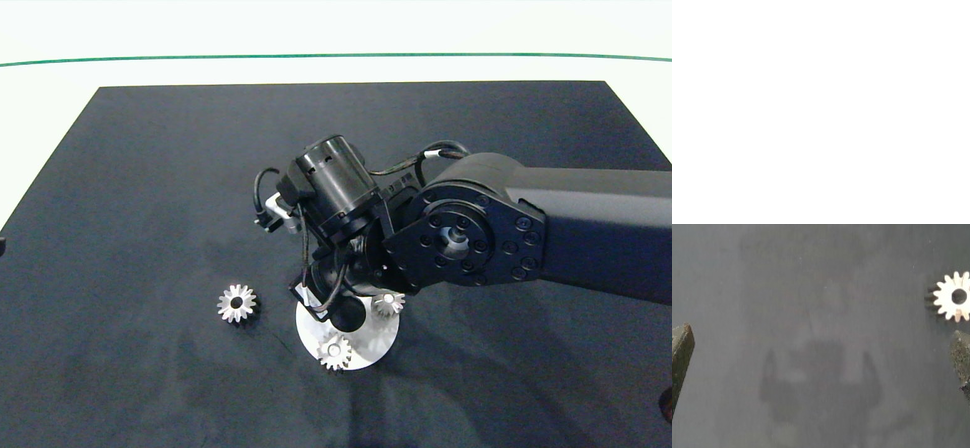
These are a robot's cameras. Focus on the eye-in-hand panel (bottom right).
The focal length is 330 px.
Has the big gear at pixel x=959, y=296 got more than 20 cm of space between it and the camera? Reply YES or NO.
YES
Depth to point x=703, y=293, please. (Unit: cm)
About 37.4 cm
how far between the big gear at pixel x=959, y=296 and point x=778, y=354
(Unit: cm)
About 20.6 cm
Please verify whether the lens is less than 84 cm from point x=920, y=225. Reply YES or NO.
YES
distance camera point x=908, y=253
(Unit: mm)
About 375 mm
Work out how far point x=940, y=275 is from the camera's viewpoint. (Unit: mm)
About 376 mm
